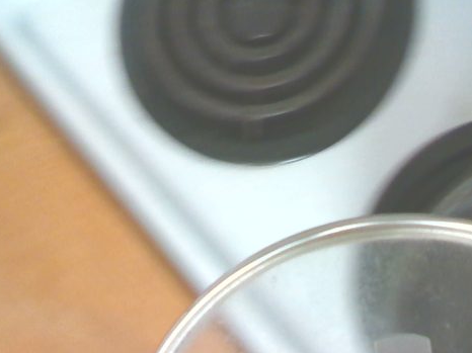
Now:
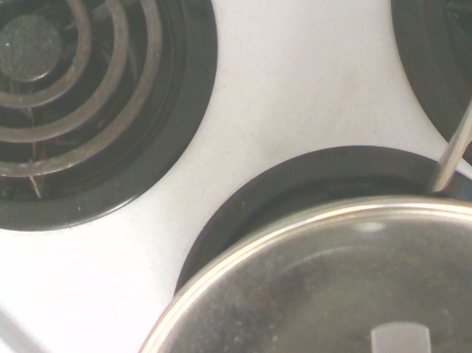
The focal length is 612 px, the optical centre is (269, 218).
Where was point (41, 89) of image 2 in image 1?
[266, 44]
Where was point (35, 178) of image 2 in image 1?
[252, 121]
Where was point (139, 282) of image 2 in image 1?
[336, 215]
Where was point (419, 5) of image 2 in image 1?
out of view
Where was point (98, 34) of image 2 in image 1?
[318, 1]
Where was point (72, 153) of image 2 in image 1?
[291, 99]
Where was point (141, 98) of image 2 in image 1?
[353, 57]
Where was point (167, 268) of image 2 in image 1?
[362, 205]
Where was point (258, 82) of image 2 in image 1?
[453, 51]
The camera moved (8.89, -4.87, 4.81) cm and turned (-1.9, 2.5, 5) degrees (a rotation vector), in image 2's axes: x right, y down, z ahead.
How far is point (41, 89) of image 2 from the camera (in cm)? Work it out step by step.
In image 1: (266, 44)
Lens distortion: small
With the camera's turn undone = (266, 44) rotated by (1.9, -2.5, -5) degrees = (223, 24)
Shift in x = 223 - 41 = 182 px
Pixels from centre = 223 - 269 = -46 px
Depth = (focal length * move right - pixels from centre * move ahead) / shift = (612 * 8.89 - (-46) * 4.81) / 182 = (5440.68 - (-221.26)) / 182 = 5661.94 / 182 = 31.1 cm
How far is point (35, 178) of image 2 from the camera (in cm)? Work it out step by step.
In image 1: (252, 121)
Lens distortion: small
With the camera's turn undone = (252, 121) rotated by (1.9, -2.5, -5) degrees = (216, 103)
Shift in x = 216 - 35 = 181 px
Pixels from centre = 216 - 269 = -53 px
Depth = (focal length * move right - pixels from centre * move ahead) / shift = (612 * 8.89 - (-53) * 4.81) / 181 = (5440.68 - (-254.93)) / 181 = 5695.61 / 181 = 31.5 cm
